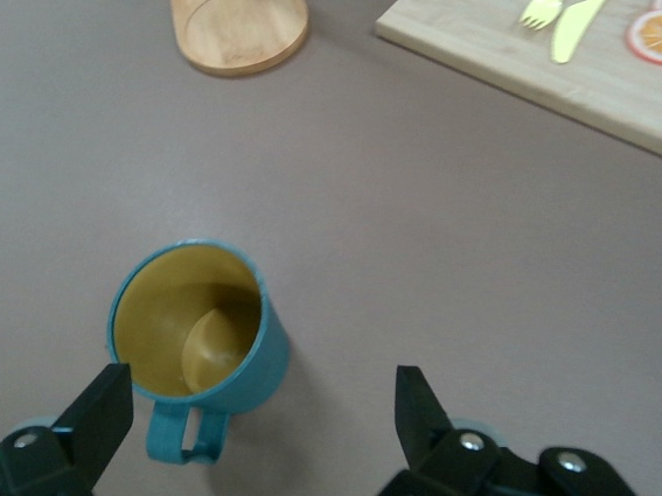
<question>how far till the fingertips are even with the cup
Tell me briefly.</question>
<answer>Around 150 mm forward.</answer>
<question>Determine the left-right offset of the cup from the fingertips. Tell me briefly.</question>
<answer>Estimate: 57 mm left.</answer>
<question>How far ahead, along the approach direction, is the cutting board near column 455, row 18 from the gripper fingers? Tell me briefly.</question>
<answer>Roughly 273 mm.</answer>
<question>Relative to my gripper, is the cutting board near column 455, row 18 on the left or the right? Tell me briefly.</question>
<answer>Pretty sure it's right.</answer>
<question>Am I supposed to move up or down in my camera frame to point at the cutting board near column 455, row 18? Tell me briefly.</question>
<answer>Head up to aim at the cutting board near column 455, row 18.</answer>
